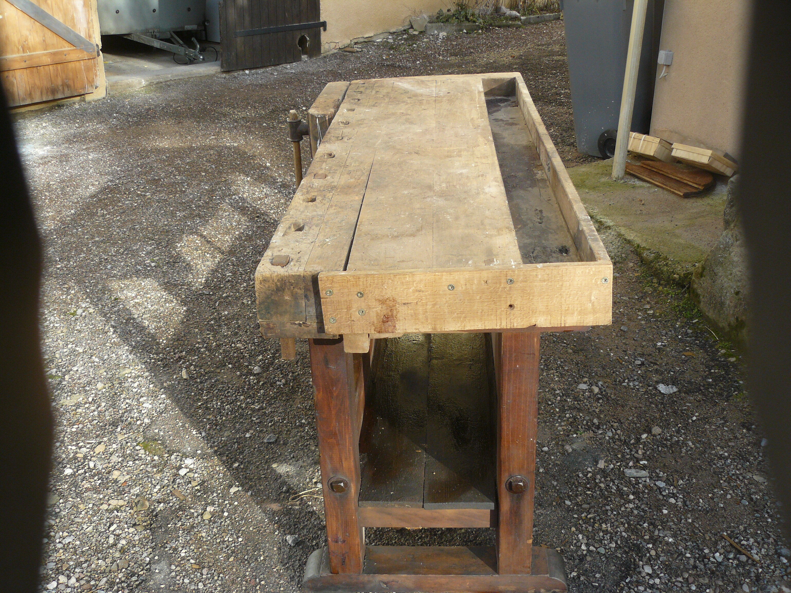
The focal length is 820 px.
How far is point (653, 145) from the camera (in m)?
4.47
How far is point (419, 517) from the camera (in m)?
1.86
